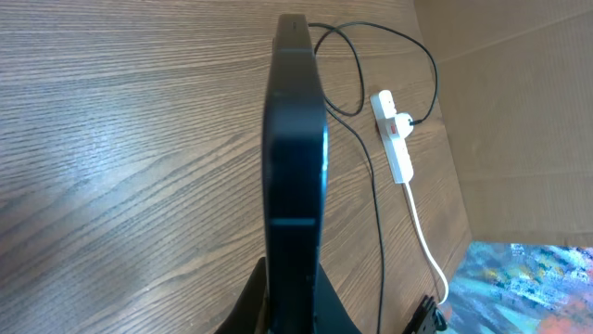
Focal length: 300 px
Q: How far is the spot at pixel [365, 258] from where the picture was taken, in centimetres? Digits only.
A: 56.5
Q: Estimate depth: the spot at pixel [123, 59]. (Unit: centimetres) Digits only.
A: 31.3
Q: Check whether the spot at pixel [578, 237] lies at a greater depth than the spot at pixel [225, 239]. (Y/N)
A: Y
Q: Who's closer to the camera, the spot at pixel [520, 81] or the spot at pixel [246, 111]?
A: spot at pixel [246, 111]
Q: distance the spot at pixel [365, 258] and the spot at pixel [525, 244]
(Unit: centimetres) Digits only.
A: 65.9
